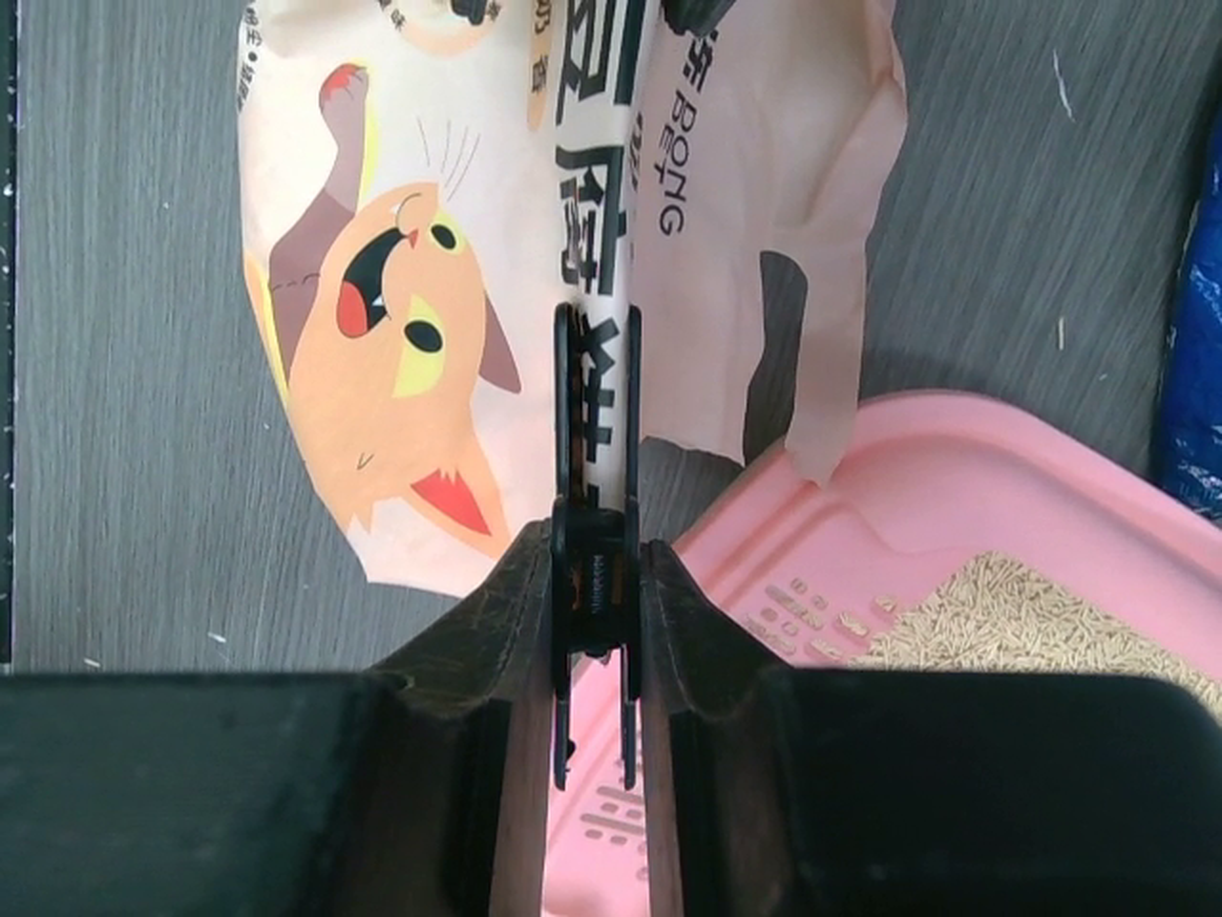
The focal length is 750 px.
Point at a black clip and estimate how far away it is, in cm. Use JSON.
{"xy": [596, 543], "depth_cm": 13.5}
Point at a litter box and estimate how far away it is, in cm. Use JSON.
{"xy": [948, 478], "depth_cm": 21.3}
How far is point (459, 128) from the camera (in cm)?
17.4
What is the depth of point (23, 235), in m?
0.29
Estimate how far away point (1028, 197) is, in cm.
28.1
